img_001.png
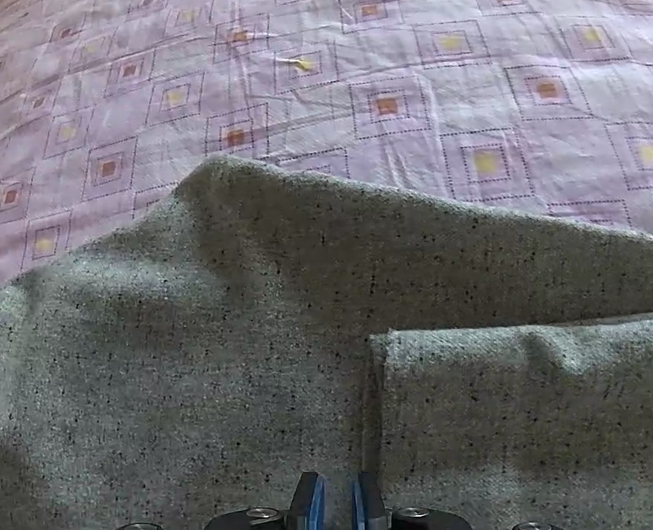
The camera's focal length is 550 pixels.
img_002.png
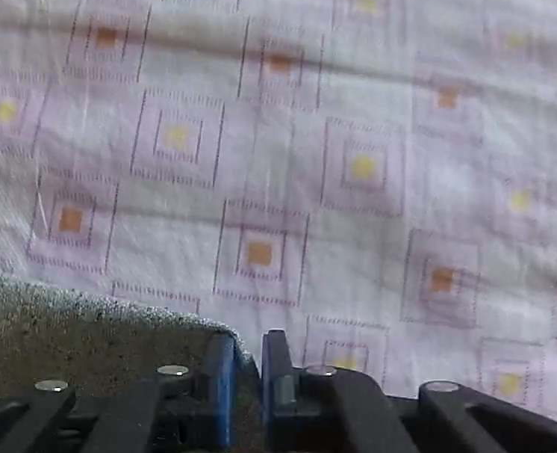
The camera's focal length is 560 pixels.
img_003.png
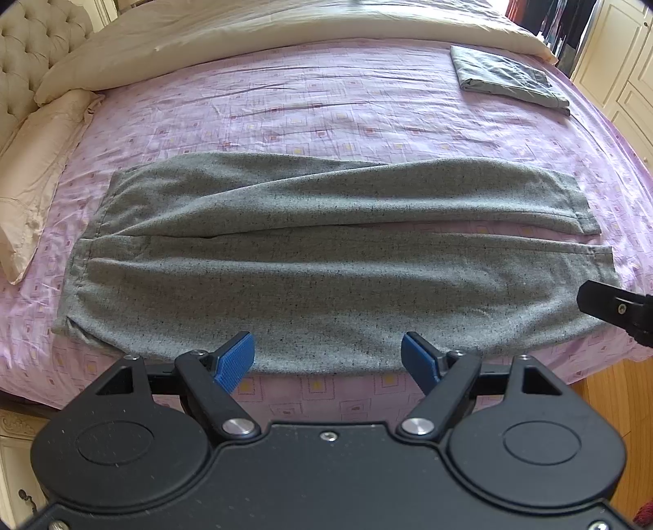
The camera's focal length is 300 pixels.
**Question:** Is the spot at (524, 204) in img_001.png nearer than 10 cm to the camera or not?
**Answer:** no

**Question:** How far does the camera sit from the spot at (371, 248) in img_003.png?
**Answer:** Estimated at 37.2 cm.

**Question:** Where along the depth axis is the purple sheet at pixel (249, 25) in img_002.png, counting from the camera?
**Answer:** I'd estimate 25.4 cm.

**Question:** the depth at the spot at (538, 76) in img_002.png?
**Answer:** It's roughly 27.0 cm from the lens.

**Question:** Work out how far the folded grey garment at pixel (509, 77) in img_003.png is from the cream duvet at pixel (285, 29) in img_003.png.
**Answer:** Around 60.1 cm, point to point.

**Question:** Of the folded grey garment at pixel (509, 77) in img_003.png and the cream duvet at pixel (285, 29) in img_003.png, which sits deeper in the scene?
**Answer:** It's the cream duvet.

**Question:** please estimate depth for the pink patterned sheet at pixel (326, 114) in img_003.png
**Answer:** The camera is 50.2 cm from the pink patterned sheet at pixel (326, 114) in img_003.png.

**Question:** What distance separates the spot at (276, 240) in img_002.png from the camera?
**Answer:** Somewhere near 24.0 cm.

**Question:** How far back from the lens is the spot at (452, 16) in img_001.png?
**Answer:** Around 29.5 cm.

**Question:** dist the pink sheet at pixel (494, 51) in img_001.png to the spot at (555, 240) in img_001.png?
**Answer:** About 13.3 cm.

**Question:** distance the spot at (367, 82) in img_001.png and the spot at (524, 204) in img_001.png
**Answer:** About 10.8 cm.

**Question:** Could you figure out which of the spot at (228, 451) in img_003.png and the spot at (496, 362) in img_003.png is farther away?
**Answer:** The spot at (496, 362) in img_003.png sits farther back.

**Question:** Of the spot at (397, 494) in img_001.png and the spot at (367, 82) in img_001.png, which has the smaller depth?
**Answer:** The spot at (397, 494) in img_001.png, I think.

